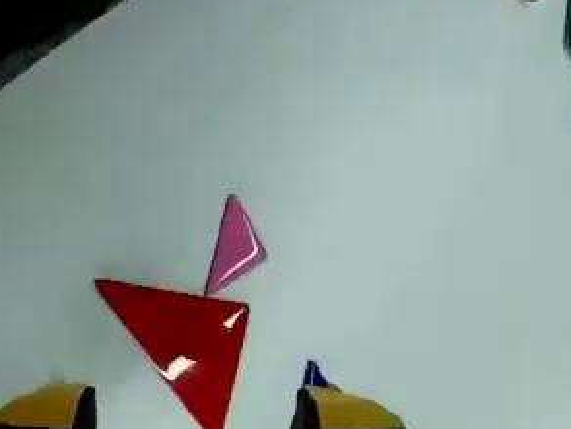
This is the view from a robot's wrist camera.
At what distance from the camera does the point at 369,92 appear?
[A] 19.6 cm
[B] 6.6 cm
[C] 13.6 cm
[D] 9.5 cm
A
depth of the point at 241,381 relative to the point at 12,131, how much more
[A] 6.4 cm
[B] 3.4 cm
B
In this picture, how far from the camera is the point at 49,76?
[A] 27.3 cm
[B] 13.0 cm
B
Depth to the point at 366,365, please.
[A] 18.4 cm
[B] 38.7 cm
A
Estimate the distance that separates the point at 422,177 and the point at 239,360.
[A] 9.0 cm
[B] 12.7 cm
B
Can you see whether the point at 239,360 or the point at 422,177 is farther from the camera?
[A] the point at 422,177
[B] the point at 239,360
A
